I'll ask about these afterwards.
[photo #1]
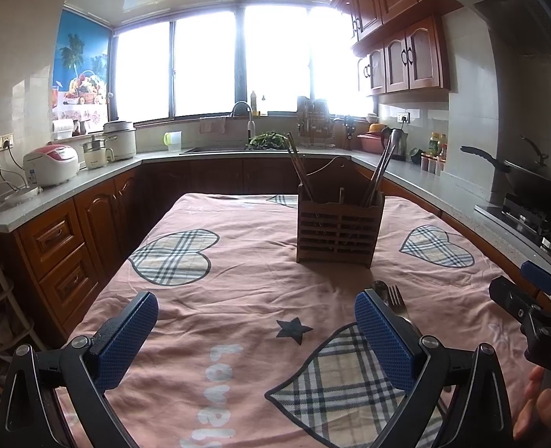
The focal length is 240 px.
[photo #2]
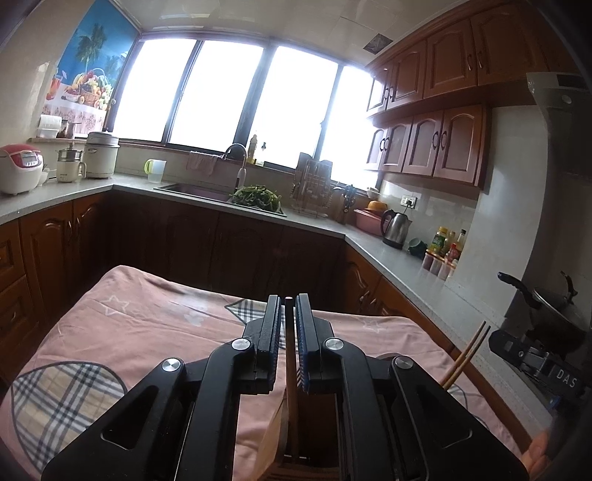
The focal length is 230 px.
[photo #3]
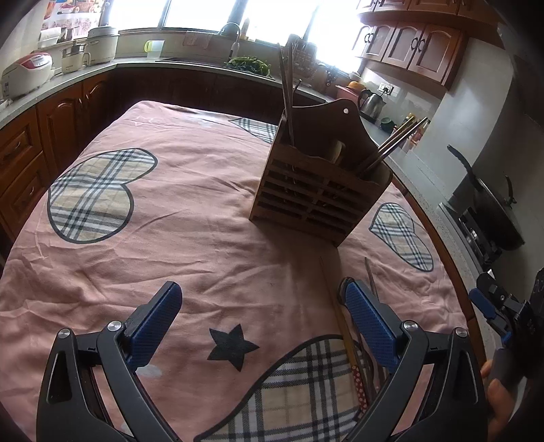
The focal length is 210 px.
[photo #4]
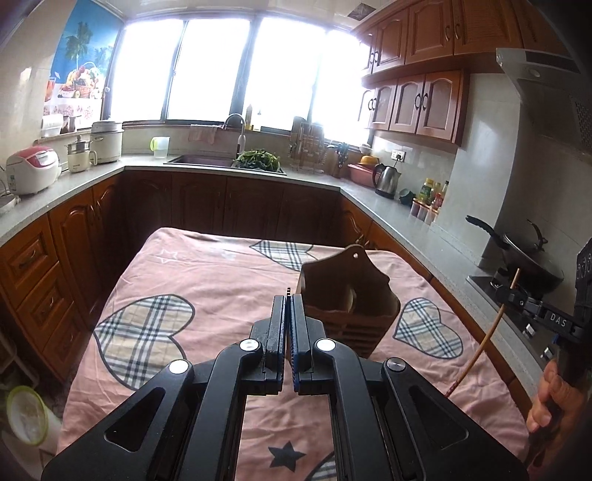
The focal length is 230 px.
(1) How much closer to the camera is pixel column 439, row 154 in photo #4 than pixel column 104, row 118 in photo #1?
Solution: 60.9 cm
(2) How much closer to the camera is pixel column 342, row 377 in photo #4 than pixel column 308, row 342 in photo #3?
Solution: 12.5 cm
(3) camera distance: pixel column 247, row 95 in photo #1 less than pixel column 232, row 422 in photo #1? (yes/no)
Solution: no
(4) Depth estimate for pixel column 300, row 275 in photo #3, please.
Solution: about 24.4 cm
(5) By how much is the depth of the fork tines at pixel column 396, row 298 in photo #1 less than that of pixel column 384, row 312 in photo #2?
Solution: 47.3 cm
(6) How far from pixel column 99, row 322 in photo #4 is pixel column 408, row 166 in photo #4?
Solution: about 190.5 cm
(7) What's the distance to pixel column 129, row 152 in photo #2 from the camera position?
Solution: about 150.3 cm
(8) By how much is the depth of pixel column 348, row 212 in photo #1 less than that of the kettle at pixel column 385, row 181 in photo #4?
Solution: 109.4 cm
